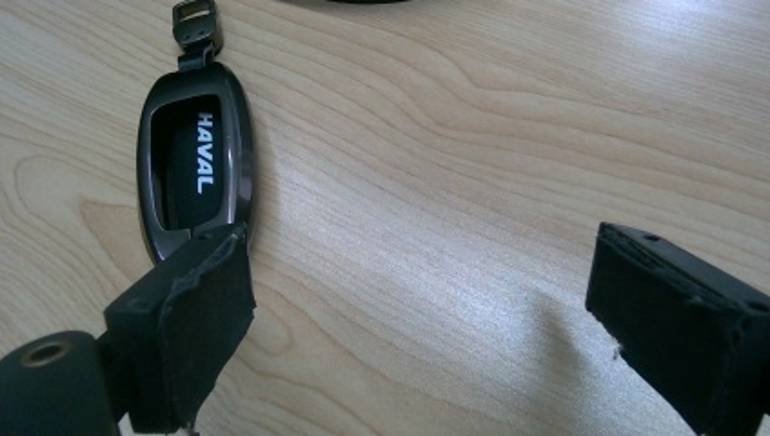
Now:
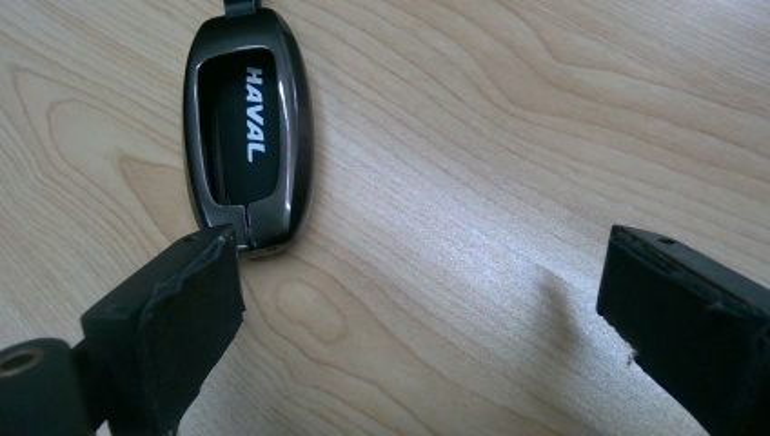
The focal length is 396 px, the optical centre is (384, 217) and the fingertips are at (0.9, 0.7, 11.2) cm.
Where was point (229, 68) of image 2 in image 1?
[184, 115]
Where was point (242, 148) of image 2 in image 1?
[193, 181]
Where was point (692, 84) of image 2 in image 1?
[596, 97]
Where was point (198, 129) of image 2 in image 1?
[150, 166]
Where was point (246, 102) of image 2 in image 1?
[197, 142]
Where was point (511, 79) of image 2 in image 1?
[437, 105]
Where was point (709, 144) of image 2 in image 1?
[614, 145]
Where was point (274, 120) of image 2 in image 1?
[219, 153]
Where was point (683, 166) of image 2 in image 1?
[594, 165]
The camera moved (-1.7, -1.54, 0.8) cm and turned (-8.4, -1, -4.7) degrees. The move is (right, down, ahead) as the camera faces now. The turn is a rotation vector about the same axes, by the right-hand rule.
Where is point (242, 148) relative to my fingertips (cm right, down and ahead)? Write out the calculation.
Same point in image 1: (193, 181)
Lens distortion: small
Without the rotation = (193, 181) rotated by (8.4, 1, 4.7) degrees = (202, 106)
Shift in y = 106 - 148 = -42 px
Pixels from centre = 106 - 217 = -111 px
Depth = (focal length × move down - pixels from centre × move ahead) / shift = (396 × (-1.54) - (-111) × 0.8) / (-42) = (-609.84 - (-88.8)) / (-42) = -521.04 / (-42) = 12.4 cm
Right of the camera = (x - centre x) × depth / focal length = (242 - 384) × 12.4 / 396 = -4.4 cm
Down from the camera = (y - centre y) × depth / focal length = (148 - 217) × 12.4 / 396 = -2.2 cm
Offset = (right, down, depth) - fingertips = (-4.4, -2.2, 12.4) - (0.9, 0.7, 11.2) = (-5.3, -2.9, 1.2) cm
Between the fingers? no
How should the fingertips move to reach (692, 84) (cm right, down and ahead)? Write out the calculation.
Same point in image 1: (596, 97)
Lens distortion: small
Without the rotation = (596, 97) rotated by (8.4, 1, 4.7) degrees = (629, 48)
Shift in x = 629 - 692 = -63 px
Pixels from centre = 629 - 384 = 245 px
Depth = (focal length × move right - pixels from centre × move ahead) / shift = (396 × (-1.7) - 245 × 0.8) / (-63) = (-673.2 - 196) / (-63) = -869.2 / (-63) = 13.8 cm
Right of the camera ≈ 10.9 cm
Down from the camera ≈ -4.7 cm
Offset = (right, down, depth) - fingertips = (10.9, -4.7, 13.8) - (0.9, 0.7, 11.2) = (10.0, -5.4, 2.6) cm
Between the fingers? no
